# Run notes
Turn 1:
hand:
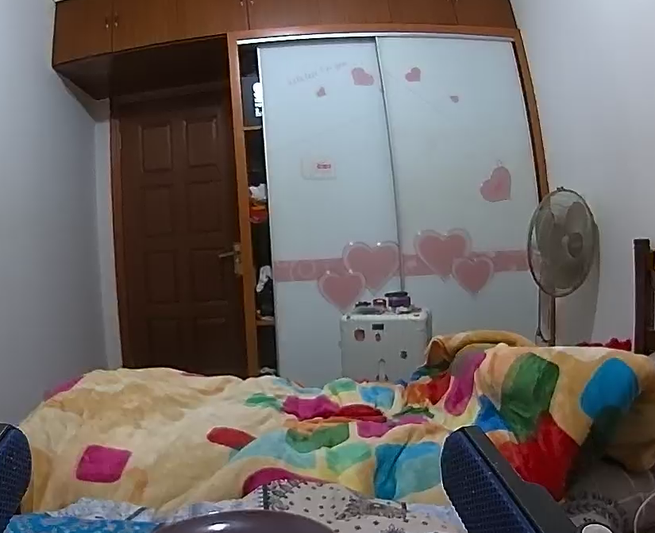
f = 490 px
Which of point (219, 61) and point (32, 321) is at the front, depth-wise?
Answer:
Point (32, 321).
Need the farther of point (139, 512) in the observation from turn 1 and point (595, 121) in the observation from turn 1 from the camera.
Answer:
Point (595, 121) in the observation from turn 1.
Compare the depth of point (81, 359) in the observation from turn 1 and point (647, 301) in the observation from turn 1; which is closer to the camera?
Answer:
Point (647, 301) in the observation from turn 1.
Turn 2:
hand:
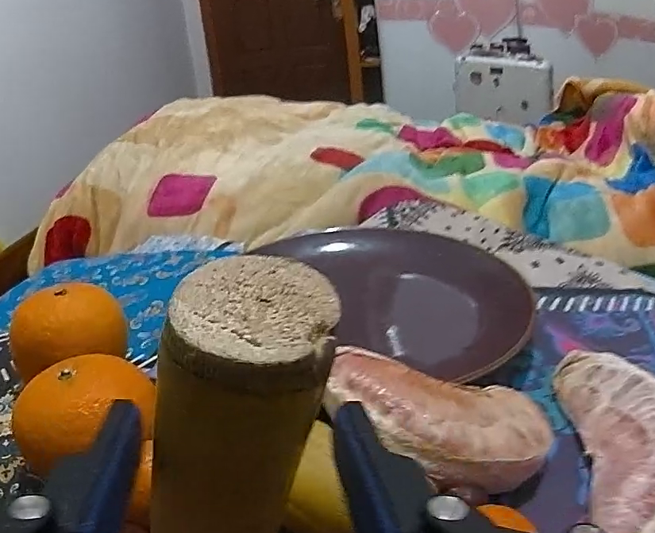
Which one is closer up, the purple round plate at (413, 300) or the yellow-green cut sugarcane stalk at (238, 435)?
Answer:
The yellow-green cut sugarcane stalk.
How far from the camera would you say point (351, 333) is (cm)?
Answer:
Approx. 27 cm.
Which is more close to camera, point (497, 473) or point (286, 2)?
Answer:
Point (497, 473).
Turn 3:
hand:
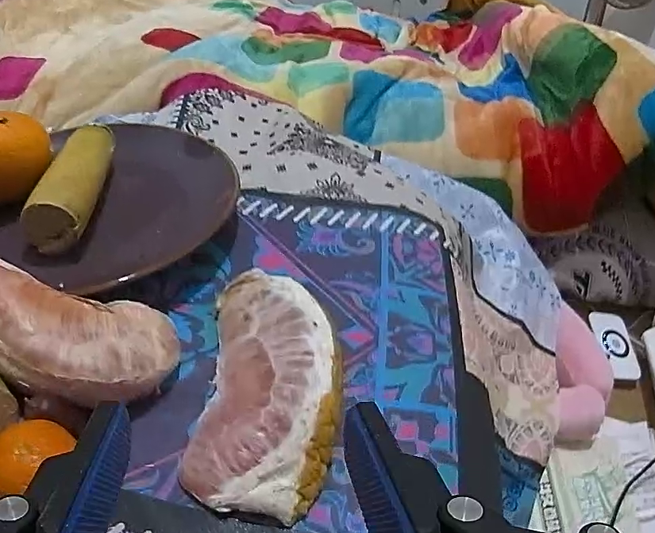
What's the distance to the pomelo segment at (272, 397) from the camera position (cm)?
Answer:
Approx. 17 cm.
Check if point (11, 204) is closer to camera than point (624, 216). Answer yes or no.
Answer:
Yes.
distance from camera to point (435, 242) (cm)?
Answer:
Approx. 28 cm.
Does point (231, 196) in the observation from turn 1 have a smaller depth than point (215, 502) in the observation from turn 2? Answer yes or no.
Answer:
No.
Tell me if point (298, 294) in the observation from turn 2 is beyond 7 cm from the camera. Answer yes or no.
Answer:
Yes.
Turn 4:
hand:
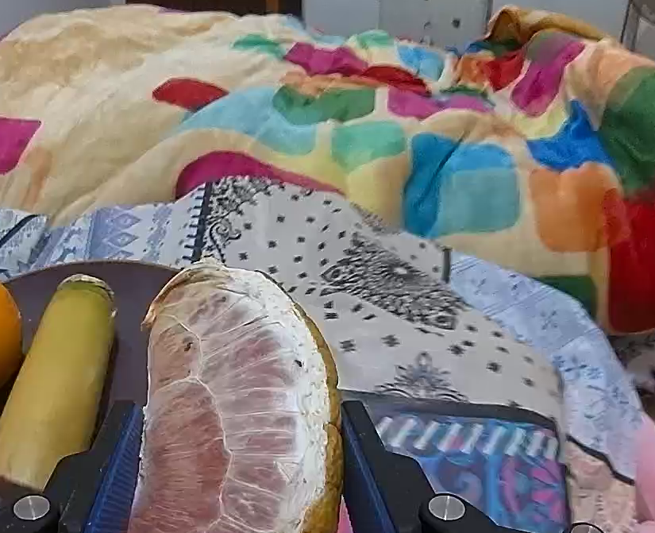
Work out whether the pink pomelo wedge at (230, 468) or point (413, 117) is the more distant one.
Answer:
Point (413, 117).
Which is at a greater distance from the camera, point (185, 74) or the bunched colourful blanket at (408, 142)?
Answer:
Point (185, 74).
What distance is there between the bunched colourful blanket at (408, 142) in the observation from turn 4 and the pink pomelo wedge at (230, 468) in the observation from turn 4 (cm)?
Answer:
Approx. 42 cm.
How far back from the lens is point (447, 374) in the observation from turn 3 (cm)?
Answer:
Approx. 21 cm.
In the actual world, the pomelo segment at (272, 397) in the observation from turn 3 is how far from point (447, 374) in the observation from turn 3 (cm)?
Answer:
Approx. 8 cm.
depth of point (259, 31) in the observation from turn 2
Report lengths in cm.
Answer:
Approx. 257 cm.
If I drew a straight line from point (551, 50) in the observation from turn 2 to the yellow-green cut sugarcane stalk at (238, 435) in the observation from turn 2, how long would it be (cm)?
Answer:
Approx. 220 cm.
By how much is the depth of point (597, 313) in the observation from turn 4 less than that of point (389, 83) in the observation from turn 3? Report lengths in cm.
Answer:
17 cm.
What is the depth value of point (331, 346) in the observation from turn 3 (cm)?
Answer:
Approx. 19 cm.
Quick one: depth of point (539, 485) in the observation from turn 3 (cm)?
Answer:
Approx. 36 cm.
